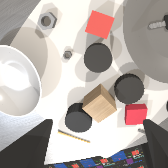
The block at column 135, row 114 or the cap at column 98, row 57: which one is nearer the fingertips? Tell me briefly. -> The cap is the closer one.
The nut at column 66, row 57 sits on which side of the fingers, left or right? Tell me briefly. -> left
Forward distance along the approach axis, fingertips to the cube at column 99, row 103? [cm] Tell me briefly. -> Approximately 9.5 cm.
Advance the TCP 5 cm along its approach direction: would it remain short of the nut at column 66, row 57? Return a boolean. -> True
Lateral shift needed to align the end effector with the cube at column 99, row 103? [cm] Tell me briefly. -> Probably 0.5 cm right.
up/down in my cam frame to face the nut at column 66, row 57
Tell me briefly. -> Looks like up.
